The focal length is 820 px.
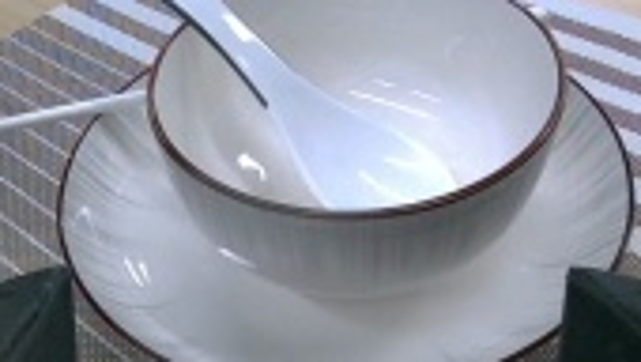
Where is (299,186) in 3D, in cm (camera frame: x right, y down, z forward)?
(-0.7, 0.2, 25.2)

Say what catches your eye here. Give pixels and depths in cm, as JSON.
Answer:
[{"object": "white spoon", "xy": [280, 103], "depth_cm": 25.6}, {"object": "ribbed white bowl", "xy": [356, 103], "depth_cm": 27.3}]

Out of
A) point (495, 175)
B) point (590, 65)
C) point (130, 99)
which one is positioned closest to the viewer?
point (495, 175)

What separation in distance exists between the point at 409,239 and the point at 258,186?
0.223ft

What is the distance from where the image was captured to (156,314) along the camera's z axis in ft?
0.816

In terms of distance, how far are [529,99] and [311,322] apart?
0.298 ft

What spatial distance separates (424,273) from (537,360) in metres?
0.059

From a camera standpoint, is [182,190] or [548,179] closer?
[182,190]

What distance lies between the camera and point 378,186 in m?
0.251

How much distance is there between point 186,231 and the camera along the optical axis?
284mm

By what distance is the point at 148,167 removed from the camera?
0.975 ft

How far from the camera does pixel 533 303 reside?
25.0 cm

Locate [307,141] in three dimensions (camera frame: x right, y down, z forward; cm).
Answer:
(-0.5, -1.2, 25.6)

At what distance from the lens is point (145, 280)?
0.856ft

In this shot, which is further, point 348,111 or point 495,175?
point 348,111

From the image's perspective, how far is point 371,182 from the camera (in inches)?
9.92

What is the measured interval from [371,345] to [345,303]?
0.018 meters

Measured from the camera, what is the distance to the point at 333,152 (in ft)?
0.844
